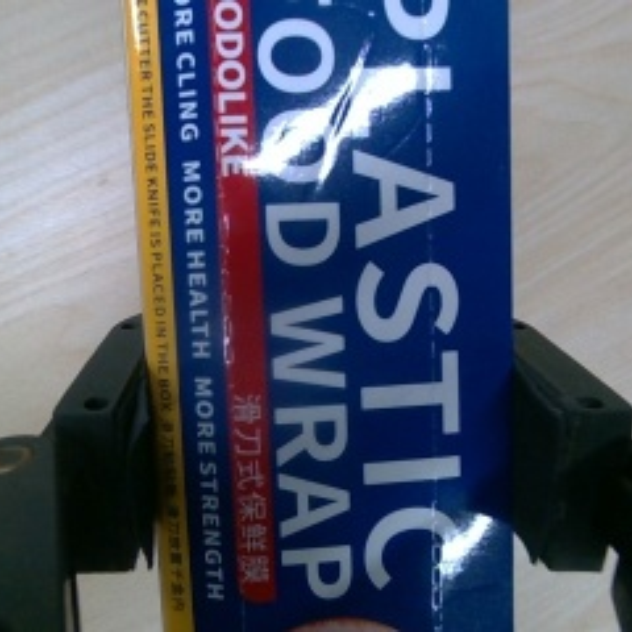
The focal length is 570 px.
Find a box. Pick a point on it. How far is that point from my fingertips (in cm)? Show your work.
Where the fingertips would meet: pixel (312, 354), depth ≈ 11.4 cm
Box: pixel (322, 164), depth ≈ 7.8 cm
Forward = object depth - fingertip depth = 7.8 - 11.4 = -3.6 cm
Right of the fingertips ≈ -0.2 cm
Down from the fingertips ≈ -2.8 cm
Total distance = √(forward² + right² + down²) = √((-3.6)² + (-0.2)² + (-2.8)²) = 4.6 cm
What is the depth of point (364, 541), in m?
0.081
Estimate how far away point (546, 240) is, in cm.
18.8
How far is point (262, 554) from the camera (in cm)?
8.1
